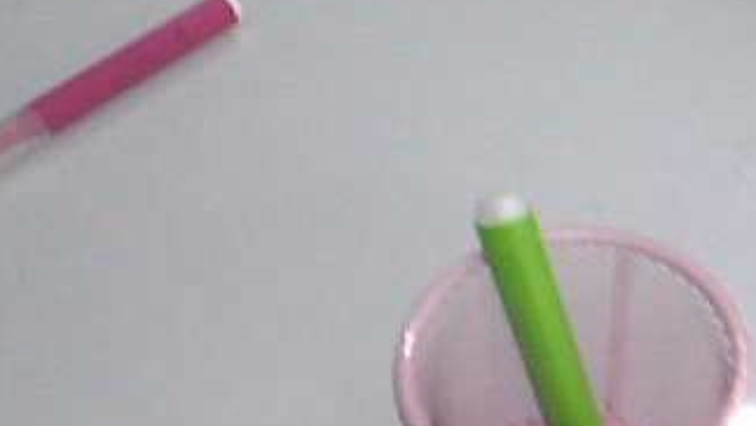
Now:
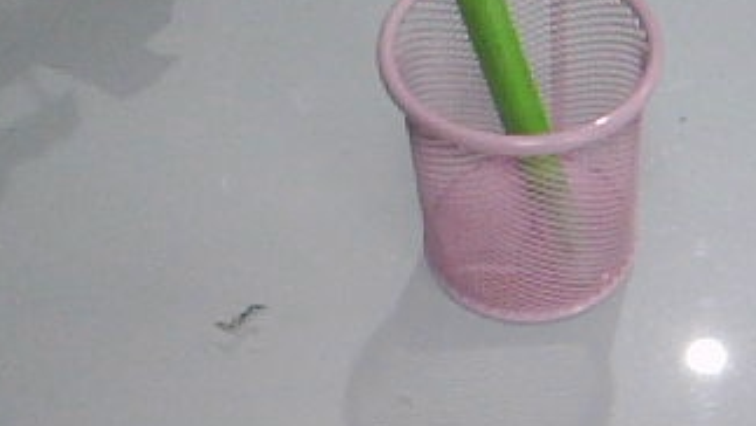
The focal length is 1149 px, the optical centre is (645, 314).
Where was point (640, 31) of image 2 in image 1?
[724, 338]
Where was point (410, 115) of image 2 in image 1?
out of view
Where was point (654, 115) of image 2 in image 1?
hidden
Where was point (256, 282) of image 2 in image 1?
out of view
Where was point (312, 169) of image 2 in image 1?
out of view
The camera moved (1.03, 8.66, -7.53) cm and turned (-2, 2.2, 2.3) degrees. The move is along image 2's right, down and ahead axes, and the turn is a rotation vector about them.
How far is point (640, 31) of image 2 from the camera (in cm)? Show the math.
Match in image 1: (724, 338)
Lens distortion: small
Without the rotation = (724, 338) rotated by (2, -2.2, -2.3) degrees = (680, 296)
Parallax in y = 296 - 31 = 265 px
Pixels from centre = 296 - 314 = -18 px
Depth = (focal length · move down - pixels from centre · move ahead) / parallax = (1149 · 8.66 - (-18) · (-7.53)) / 265 = (9950.34 - 135.54) / 265 = 9814.8 / 265 = 37.0 cm
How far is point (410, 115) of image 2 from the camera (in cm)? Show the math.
Match in image 1: out of view, so can't triangulate
Estimated depth ≈ 34.5 cm
